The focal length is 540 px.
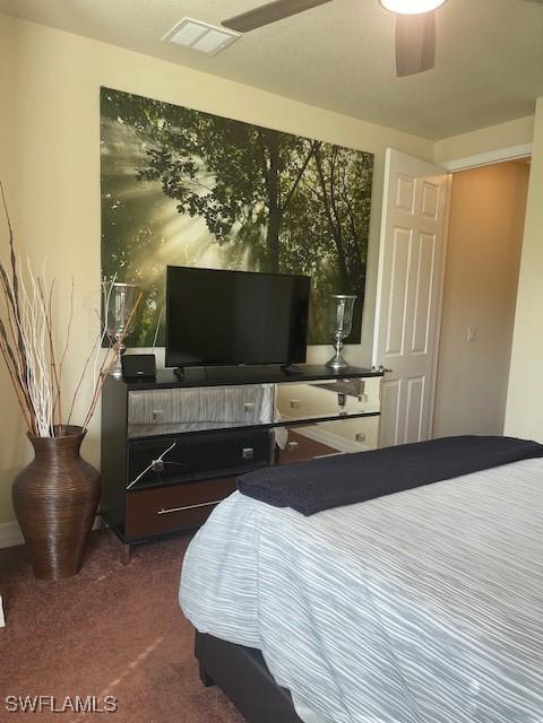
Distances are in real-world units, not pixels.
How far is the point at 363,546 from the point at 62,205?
2257mm

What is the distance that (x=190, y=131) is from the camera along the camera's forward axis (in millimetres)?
2969

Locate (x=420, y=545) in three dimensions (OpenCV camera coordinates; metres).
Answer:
(0.35, 0.43, 1.26)

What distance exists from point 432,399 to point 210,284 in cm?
215

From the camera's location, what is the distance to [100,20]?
2455 mm

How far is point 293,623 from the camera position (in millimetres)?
1259

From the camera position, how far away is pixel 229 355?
9.75ft

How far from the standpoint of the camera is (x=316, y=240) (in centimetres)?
354

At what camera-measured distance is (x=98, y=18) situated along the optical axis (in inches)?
95.8

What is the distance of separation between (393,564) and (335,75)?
106 inches

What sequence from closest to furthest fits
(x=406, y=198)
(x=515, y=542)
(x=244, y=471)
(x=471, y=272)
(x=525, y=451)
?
(x=515, y=542), (x=525, y=451), (x=244, y=471), (x=406, y=198), (x=471, y=272)

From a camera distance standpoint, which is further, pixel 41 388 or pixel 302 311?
pixel 302 311

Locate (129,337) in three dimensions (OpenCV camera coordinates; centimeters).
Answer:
(-76, -13, 289)

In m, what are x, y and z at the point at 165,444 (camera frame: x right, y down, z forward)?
(-0.52, 0.41, 2.63)

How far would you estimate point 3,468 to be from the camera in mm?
2666

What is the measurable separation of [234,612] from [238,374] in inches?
64.4

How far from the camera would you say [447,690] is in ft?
3.00

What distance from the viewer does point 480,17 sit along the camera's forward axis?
2.29m

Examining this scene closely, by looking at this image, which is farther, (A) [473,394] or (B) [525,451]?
(A) [473,394]

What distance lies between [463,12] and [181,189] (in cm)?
158

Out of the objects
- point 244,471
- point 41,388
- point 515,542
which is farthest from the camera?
point 244,471

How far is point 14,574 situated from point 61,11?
2523mm

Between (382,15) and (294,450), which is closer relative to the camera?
(382,15)
